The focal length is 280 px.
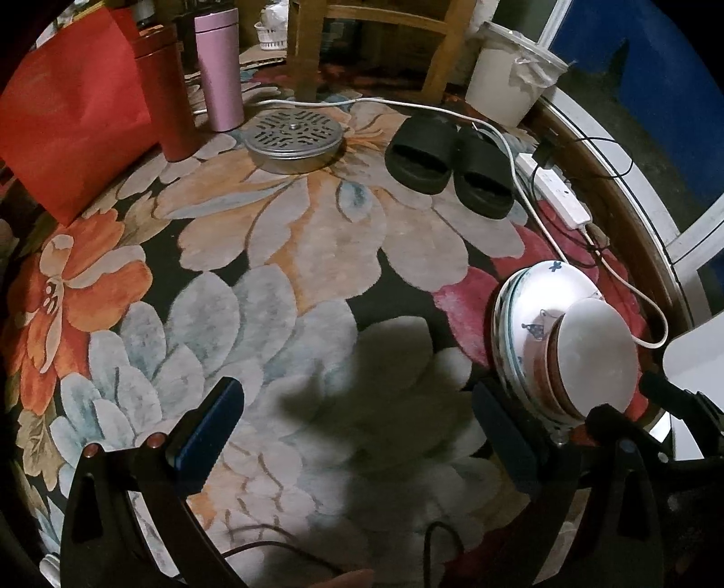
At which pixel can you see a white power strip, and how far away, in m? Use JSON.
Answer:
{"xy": [557, 190], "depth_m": 0.398}

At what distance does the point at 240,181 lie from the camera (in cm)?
31.9

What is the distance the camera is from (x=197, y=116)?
379 mm

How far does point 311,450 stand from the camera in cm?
21.0

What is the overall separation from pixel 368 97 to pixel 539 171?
1.229 ft

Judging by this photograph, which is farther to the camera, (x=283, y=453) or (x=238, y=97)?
(x=238, y=97)

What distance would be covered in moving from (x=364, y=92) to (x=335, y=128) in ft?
0.832

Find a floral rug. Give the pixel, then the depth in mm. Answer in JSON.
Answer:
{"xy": [281, 235], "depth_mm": 291}

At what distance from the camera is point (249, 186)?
0.317 metres

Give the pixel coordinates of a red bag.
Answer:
(73, 118)

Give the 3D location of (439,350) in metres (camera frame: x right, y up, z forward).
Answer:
(0.077, -0.048, 0.264)

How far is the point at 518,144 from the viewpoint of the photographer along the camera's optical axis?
492 millimetres

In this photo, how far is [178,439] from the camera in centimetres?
6.5

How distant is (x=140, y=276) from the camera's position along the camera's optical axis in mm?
245

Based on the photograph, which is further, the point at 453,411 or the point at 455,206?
the point at 455,206

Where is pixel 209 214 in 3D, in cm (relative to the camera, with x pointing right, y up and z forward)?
(-18.3, 10.5, 29.1)

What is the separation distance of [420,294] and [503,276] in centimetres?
12.4

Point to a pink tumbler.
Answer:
(220, 68)

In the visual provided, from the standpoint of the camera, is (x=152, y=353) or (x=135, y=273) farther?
(x=135, y=273)

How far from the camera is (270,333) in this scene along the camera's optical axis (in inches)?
9.71

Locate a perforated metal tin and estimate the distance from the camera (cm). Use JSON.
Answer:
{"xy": [294, 136], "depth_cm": 31.8}

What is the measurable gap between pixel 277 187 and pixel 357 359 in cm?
23.2
